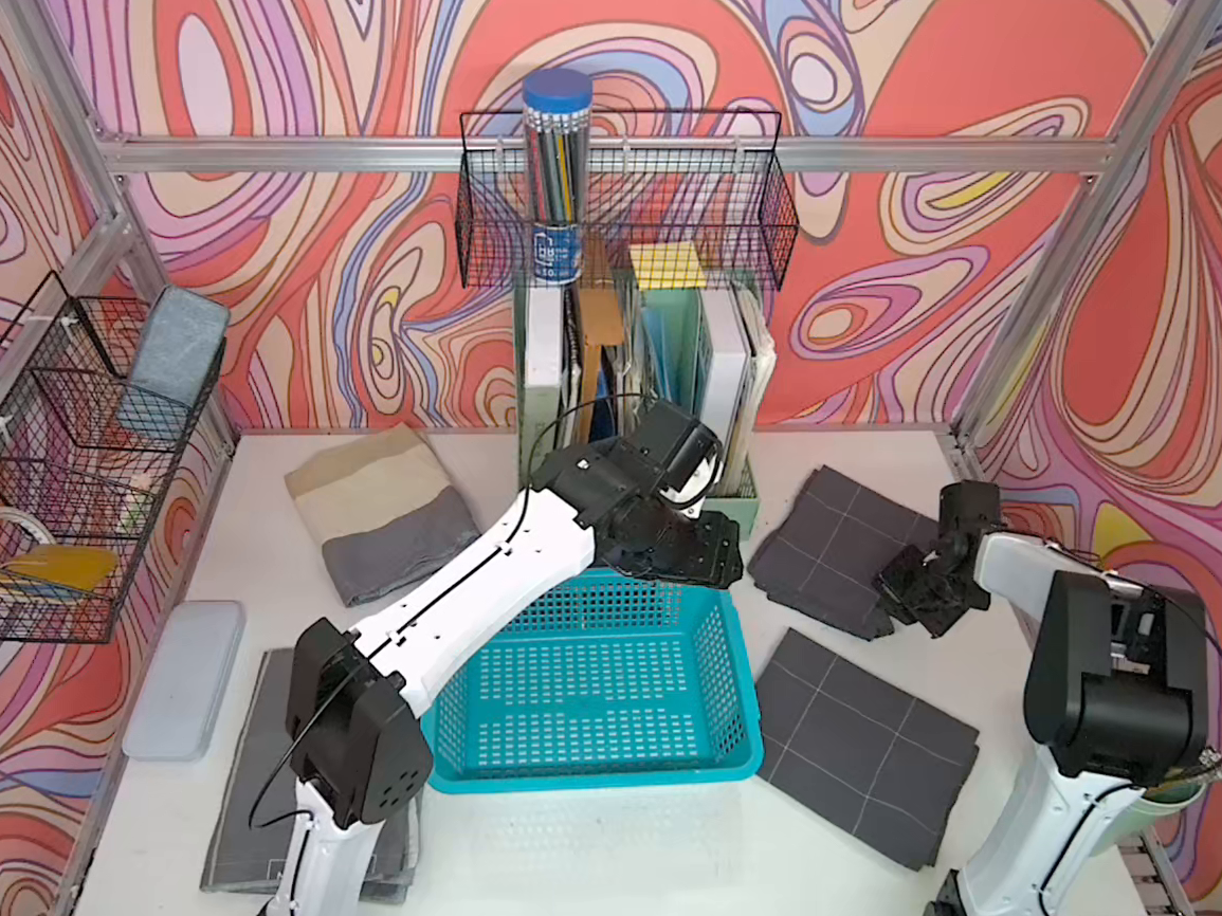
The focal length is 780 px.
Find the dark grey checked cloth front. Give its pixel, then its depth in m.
(880, 765), 0.884 m
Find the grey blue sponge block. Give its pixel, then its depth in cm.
(182, 337), 82.2 cm
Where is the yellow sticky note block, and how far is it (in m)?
(655, 264), 0.931 m
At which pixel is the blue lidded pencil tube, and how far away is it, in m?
(555, 99), 0.719 m
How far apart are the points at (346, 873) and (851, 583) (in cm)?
73.0
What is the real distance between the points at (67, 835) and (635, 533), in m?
0.75
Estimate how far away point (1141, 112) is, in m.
0.86
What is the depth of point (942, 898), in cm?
70.4
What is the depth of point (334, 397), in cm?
121.9
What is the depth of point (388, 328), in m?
1.12
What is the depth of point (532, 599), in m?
0.57
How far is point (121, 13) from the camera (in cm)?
80.7
